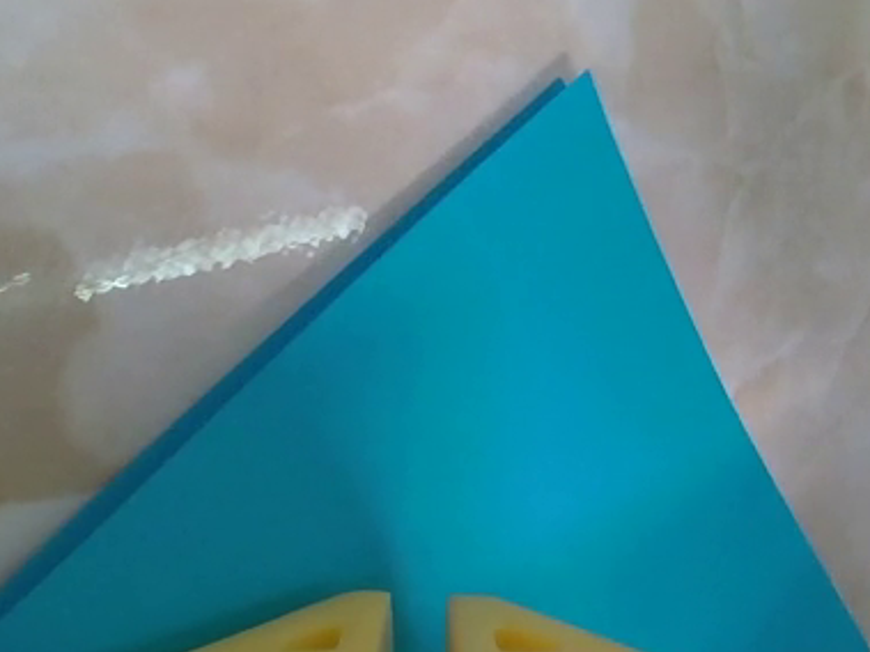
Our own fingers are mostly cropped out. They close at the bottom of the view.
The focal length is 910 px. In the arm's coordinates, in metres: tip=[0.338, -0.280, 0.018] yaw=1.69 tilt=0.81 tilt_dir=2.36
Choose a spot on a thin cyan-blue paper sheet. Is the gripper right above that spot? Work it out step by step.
Thin cyan-blue paper sheet: at (496, 414)
Spot straight below the gripper: (402, 628)
Error right in the picture ≈ 0.013 m
Error up in the picture ≈ 0.022 m
Picture right, in the arm's axes = (cos(yaw), sin(yaw)) = (cos(1.69), sin(1.69)) = (-0.119, 0.993)
Picture up, in the arm's axes = (-sin(yaw), cos(yaw)) = (-0.993, -0.119)
Move = error right × picture right + error up × picture up = 0.013 × (-0.119, 0.993) + 0.022 × (-0.993, -0.119) = (-0.023, 0.010) m
Goal = tip + move = (0.338, -0.280) + (-0.023, 0.010) = (0.315, -0.270) m
Length of the move = √((-0.023)² + 0.010²) = 0.025 m
Lined up (within 0.02 m)? 0.025 ≥ 0.02, so no
